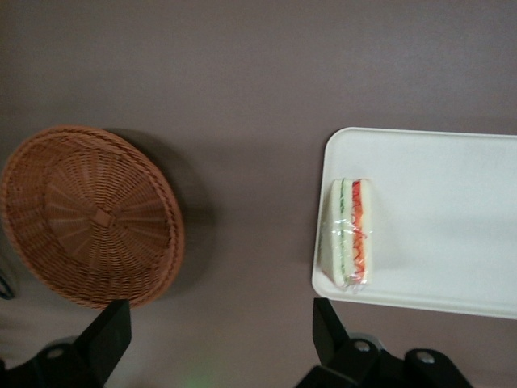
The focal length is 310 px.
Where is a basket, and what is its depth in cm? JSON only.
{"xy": [90, 214], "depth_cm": 49.9}
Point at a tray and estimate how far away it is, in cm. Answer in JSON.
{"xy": [436, 219], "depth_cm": 44.3}
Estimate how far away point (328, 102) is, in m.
0.419
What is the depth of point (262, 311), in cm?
53.3
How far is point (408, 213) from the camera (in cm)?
44.7
